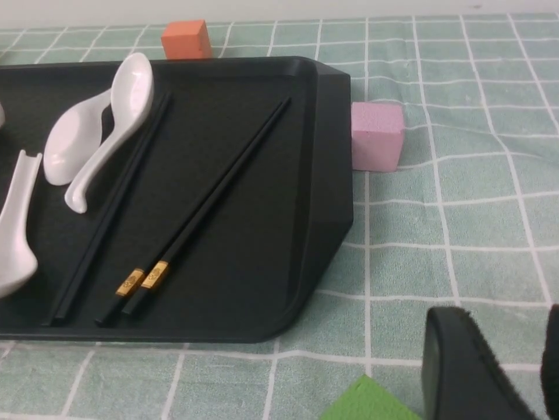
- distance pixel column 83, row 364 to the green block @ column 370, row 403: 15.6 cm
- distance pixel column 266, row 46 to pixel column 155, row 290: 35.0 cm
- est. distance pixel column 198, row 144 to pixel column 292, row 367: 22.2 cm
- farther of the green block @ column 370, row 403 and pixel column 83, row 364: pixel column 83, row 364
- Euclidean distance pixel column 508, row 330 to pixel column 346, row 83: 23.2 cm
